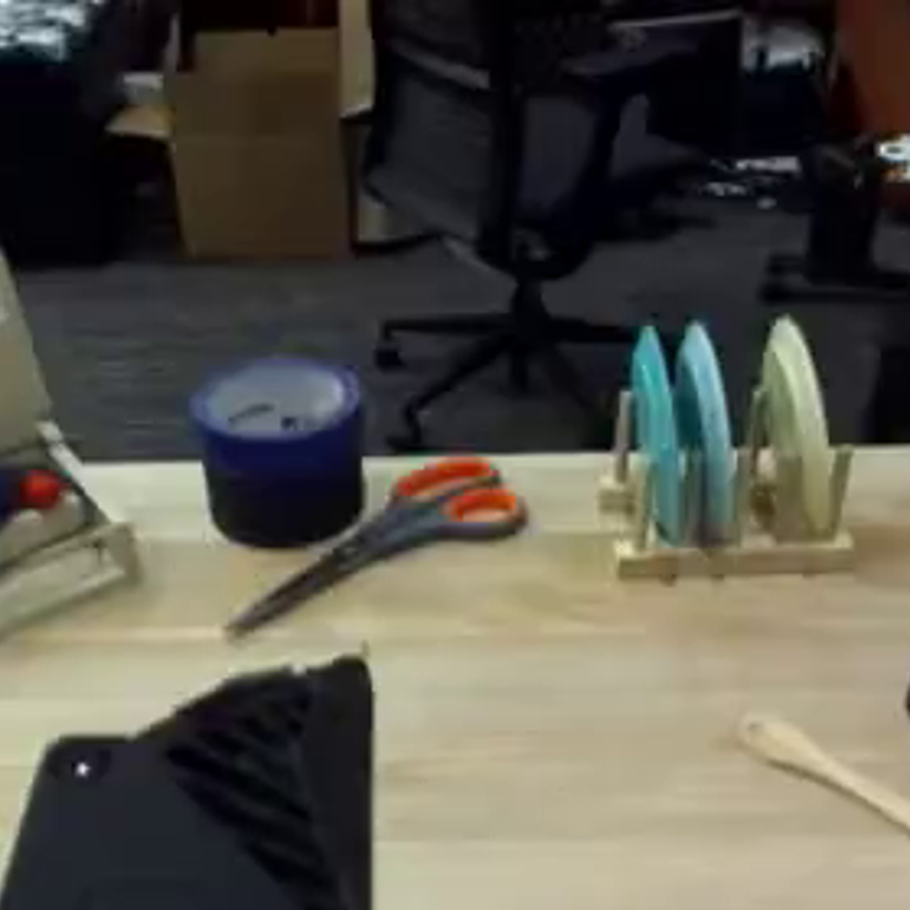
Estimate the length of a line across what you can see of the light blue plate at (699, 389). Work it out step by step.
True size: about 11.5 cm
Edge pixels: (693, 324), (724, 544)
Apparent size = sqrt((724 - 693)^2 + (544 - 324)^2) = 222 px
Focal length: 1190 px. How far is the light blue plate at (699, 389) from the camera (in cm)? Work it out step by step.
Depth = focal length * true size / apparent size = 1190 * 11.5 / 222 = 61.6 cm
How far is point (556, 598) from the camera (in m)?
0.641
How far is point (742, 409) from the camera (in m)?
2.479
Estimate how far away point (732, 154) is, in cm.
350.1
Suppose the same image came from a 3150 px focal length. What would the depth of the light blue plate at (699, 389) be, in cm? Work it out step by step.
Depth = focal length * true size / apparent size = 3150 * 11.5 / 222 = 163.2 cm
